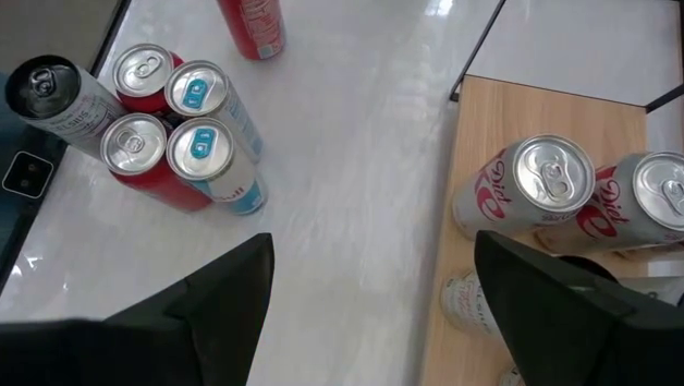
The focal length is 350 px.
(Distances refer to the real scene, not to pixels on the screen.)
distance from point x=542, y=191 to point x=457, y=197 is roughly 4.1 inches
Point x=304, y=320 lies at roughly 14.4 inches from the camera.
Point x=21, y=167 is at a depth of 14.2 inches.
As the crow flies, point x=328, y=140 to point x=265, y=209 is 4.3 inches.
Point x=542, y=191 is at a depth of 9.1 inches.
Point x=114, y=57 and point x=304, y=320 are 16.0 inches apart.
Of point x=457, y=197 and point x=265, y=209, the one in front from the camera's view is point x=457, y=197.
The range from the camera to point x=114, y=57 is 17.6 inches.
